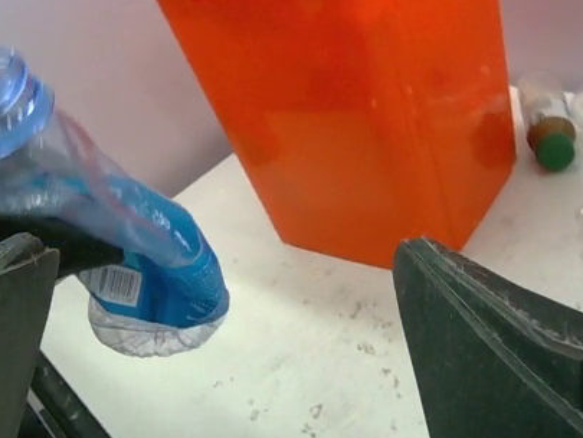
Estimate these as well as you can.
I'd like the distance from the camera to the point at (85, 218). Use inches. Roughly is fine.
9 in

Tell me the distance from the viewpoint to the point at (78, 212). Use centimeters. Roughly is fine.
22 cm

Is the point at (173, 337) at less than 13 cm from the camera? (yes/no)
No

